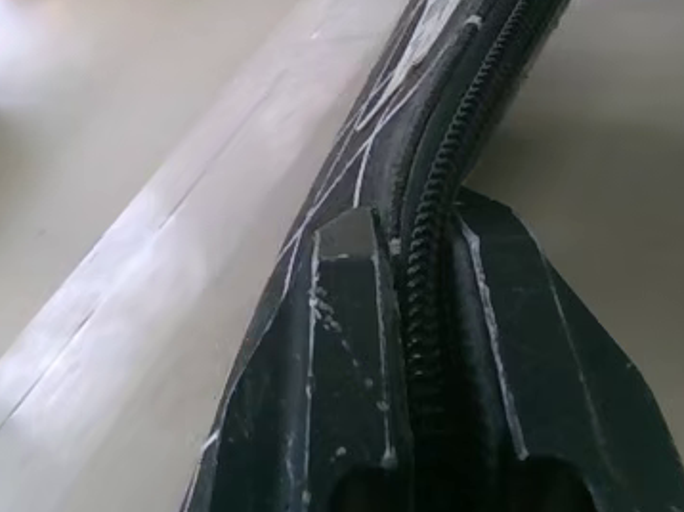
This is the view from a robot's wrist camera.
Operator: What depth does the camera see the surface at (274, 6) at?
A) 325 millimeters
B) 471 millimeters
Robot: A) 325 millimeters
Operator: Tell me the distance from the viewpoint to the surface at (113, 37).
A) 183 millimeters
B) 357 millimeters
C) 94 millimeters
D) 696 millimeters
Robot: B) 357 millimeters
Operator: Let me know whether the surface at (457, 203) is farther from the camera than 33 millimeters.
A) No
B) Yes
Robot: B) Yes
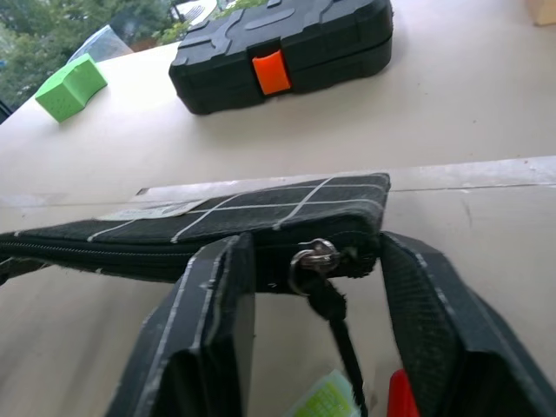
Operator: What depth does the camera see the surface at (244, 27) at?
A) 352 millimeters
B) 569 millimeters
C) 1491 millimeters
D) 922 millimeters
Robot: A) 352 millimeters
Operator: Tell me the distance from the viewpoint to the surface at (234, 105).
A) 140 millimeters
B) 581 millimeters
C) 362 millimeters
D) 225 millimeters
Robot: C) 362 millimeters
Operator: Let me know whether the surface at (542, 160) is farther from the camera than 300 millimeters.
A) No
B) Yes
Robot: A) No
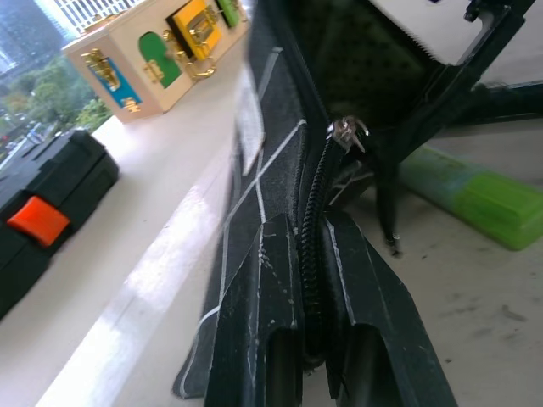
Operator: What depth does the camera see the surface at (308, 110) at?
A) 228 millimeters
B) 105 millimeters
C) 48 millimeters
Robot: B) 105 millimeters
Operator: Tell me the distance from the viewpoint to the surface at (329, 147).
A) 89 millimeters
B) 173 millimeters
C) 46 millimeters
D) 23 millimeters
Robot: A) 89 millimeters
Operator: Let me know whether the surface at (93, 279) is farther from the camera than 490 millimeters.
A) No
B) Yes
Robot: A) No
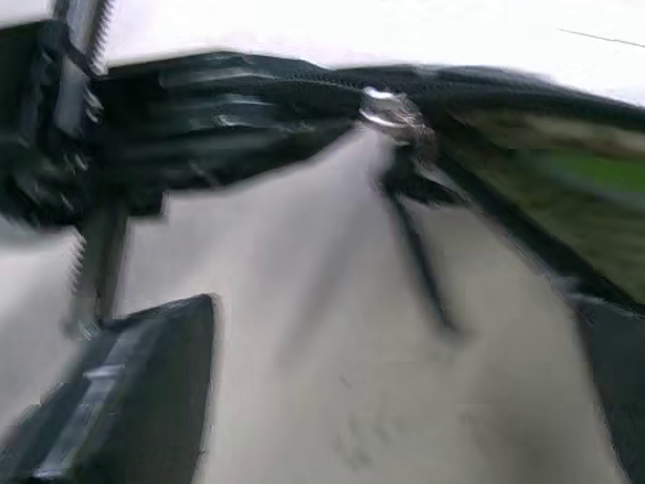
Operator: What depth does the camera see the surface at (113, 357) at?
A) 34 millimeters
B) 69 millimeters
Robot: B) 69 millimeters
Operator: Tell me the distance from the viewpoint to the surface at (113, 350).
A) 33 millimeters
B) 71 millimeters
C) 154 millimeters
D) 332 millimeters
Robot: B) 71 millimeters
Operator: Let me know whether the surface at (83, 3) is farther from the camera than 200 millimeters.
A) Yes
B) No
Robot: B) No
